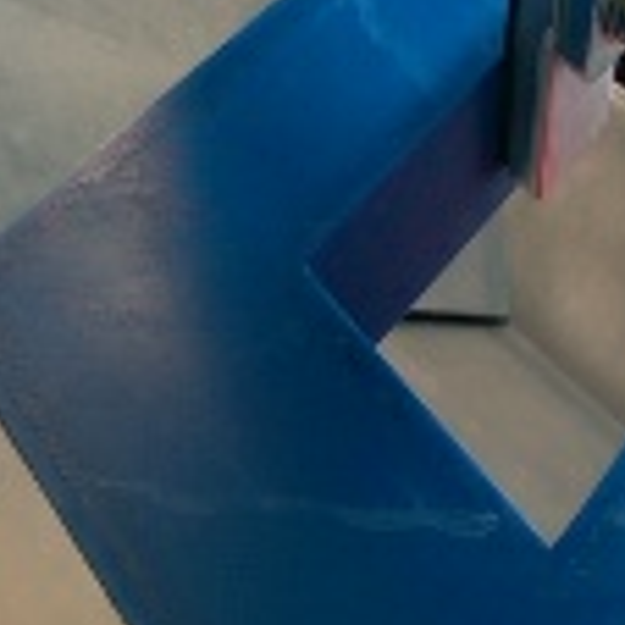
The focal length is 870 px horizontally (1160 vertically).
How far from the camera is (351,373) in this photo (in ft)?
0.317

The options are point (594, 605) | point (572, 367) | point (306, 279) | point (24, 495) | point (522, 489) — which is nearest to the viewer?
point (594, 605)

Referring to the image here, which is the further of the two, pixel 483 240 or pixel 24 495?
pixel 483 240

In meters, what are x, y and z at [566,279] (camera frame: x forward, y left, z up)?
(0.586, -0.177, 0.017)

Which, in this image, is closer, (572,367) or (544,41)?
(544,41)

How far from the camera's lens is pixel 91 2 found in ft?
1.158

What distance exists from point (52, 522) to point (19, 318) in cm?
14.2

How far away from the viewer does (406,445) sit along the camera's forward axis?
0.302 feet

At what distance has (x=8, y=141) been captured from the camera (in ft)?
1.021

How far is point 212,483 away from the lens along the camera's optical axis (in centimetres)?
9.3

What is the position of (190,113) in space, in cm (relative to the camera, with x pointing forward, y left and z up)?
(11.5, 1.6, 2.0)

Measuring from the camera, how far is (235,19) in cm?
42.3

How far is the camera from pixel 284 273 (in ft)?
0.338

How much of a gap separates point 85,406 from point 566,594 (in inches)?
2.09

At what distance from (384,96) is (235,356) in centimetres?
3.5

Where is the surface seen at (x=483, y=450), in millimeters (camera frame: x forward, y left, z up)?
(411, -83, -50)

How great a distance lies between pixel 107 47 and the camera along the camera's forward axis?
1.167ft

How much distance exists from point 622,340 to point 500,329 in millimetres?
82

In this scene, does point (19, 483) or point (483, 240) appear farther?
point (483, 240)

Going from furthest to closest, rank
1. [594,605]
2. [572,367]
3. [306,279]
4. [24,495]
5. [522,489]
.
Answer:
[572,367] → [522,489] → [24,495] → [306,279] → [594,605]

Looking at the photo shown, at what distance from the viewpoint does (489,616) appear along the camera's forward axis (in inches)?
3.27
